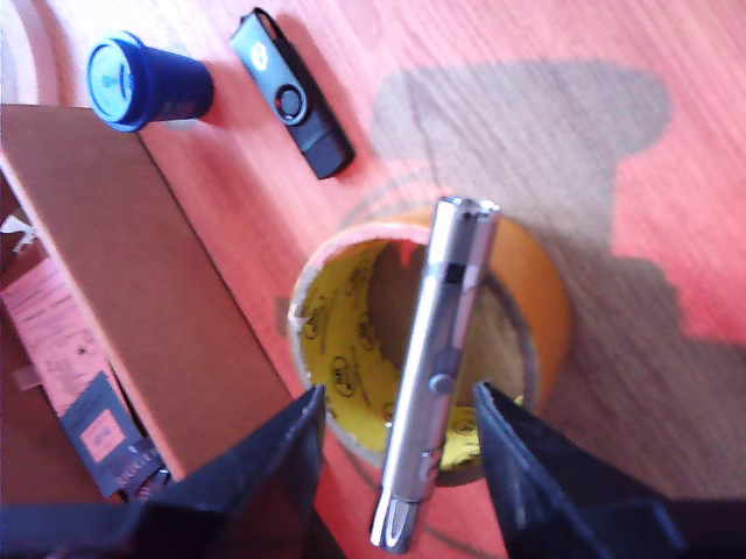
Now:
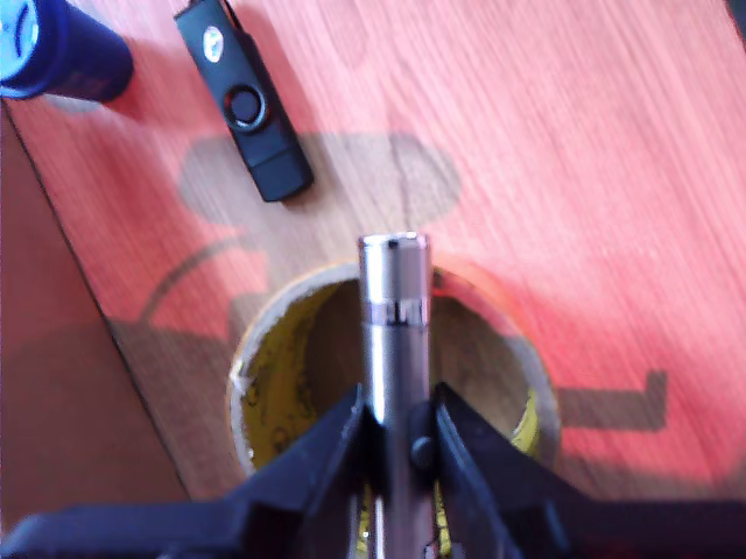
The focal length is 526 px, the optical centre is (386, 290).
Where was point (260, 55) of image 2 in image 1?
[299, 55]
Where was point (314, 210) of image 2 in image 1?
[359, 180]
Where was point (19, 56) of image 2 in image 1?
[125, 99]
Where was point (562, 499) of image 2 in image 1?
on the gripper
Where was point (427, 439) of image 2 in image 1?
moved
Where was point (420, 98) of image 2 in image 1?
[431, 64]
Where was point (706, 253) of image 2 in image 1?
[727, 166]
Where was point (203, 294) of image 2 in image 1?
[290, 261]
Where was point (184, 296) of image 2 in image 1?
[277, 264]
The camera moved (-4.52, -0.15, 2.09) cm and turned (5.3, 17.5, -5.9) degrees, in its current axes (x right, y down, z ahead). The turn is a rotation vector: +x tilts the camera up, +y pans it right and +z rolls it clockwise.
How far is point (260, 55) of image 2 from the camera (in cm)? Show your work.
Match in image 1: (299, 55)
Lens distortion: small
With the camera's turn undone = (299, 55) rotated by (-5.3, -17.5, 5.9) degrees = (152, 76)
Disparity in x = 152 − 260 = -108 px
Pixels from centre = 152 − 386 = -234 px
Depth = (focal length × move right − pixels from centre × move ahead) ÷ disparity = (526 × (-4.52) − (-234) × 2.09) ÷ (-108) = (-2377.52 − (-489.06)) ÷ (-108) = -1888.46 ÷ (-108) = 17.5 cm
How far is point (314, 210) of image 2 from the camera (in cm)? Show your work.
Match in image 1: (359, 180)
Lens distortion: small
With the camera's turn undone = (359, 180) rotated by (-5.3, -17.5, 5.9) degrees = (202, 214)
Disparity in x = 202 − 314 = -112 px
Pixels from centre = 202 − 386 = -184 px
Depth = (focal length × move right − pixels from centre × move ahead) ÷ disparity = (526 × (-4.52) − (-184) × 2.09) ÷ (-112) = (-2377.52 − (-384.56)) ÷ (-112) = -1992.96 ÷ (-112) = 17.8 cm
